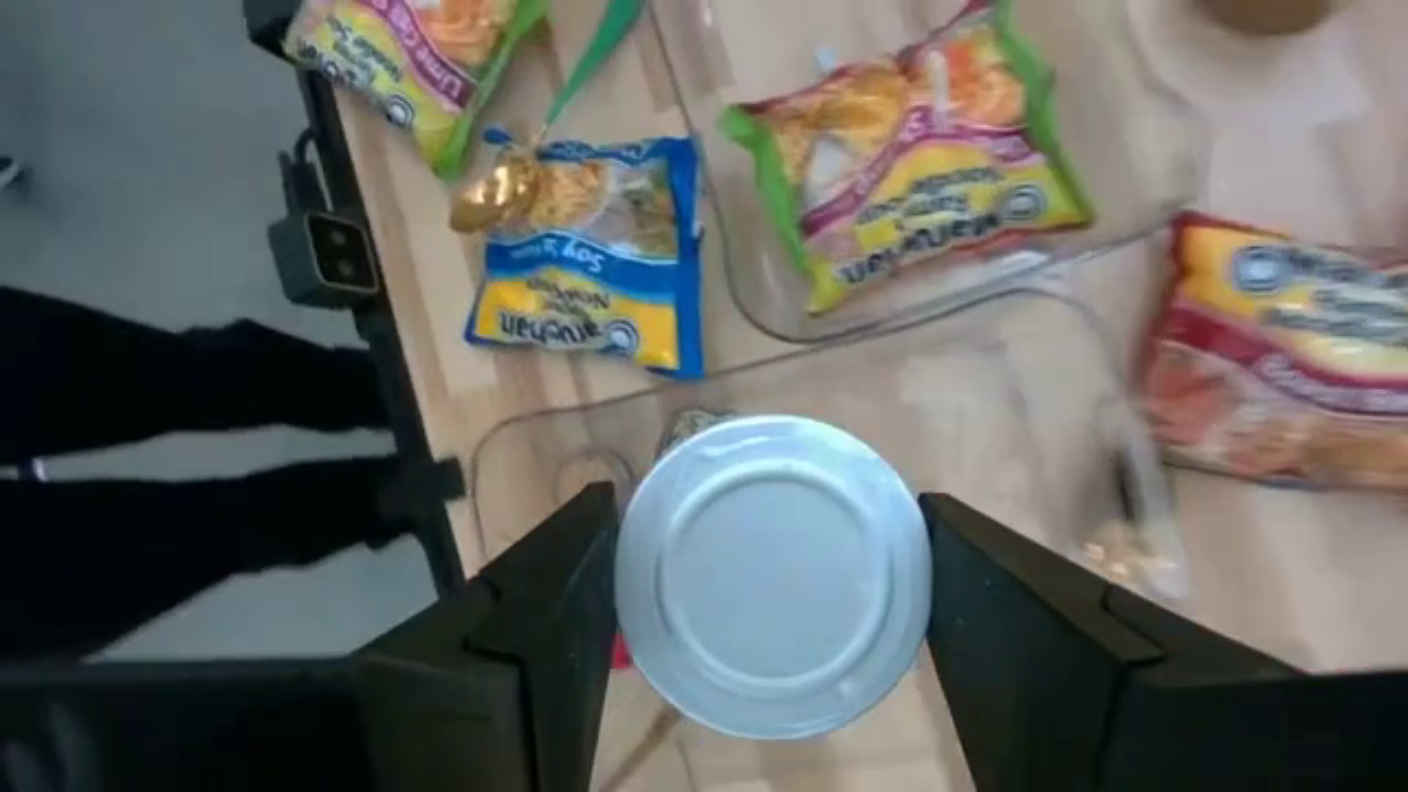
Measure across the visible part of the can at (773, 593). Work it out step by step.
Real size ≈ 4.3 cm
Edges: (773, 414), (773, 738)
Apparent size = 738 - 414 = 324 px
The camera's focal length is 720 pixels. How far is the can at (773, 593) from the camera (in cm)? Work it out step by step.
Distance from the camera = focal length × real size / apparent size = 720 × 4.3 / 324 = 9.6 cm
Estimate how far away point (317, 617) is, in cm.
107.5
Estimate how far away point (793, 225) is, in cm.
33.8
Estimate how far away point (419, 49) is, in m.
0.371
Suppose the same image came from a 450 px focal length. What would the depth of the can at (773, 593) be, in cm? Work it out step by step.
Distance from the camera = focal length × real size / apparent size = 450 × 4.3 / 324 = 6.0 cm
